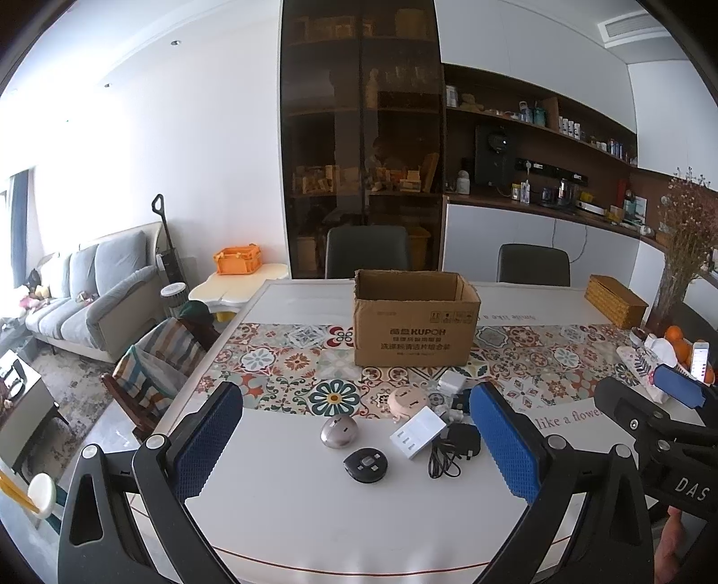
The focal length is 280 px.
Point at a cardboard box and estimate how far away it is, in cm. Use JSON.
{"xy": [412, 319], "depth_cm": 48.8}
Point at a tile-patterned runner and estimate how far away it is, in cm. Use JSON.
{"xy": [285, 368], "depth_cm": 54.7}
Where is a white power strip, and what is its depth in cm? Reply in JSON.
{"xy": [425, 426], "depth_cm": 36.8}
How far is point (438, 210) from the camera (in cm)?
134.9
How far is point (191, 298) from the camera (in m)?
1.43
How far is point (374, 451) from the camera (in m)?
0.35
